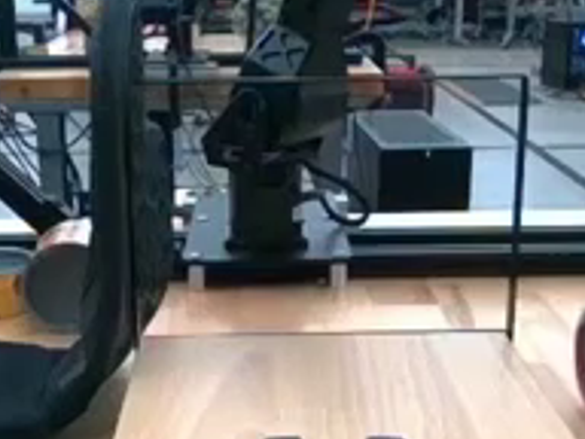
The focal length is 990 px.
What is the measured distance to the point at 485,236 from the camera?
2.687 ft

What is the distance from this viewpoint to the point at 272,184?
0.757 metres

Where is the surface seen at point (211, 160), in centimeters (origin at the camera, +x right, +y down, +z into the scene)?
(-6.4, -4.4, 77.4)

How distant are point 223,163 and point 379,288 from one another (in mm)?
151

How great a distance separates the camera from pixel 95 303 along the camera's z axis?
19.60 inches

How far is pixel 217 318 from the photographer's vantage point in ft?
2.262

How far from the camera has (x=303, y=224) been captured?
0.784m

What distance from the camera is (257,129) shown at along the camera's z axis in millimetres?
737

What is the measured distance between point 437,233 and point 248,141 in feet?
0.613

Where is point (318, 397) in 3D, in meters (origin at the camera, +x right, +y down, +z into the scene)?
(0.012, 0.084, 0.460)

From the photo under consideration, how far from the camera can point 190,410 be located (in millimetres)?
448

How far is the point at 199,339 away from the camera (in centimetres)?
53.8

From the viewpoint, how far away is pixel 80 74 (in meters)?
2.027

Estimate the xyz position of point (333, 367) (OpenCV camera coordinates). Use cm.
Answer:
(2.0, 7.5, 49.7)
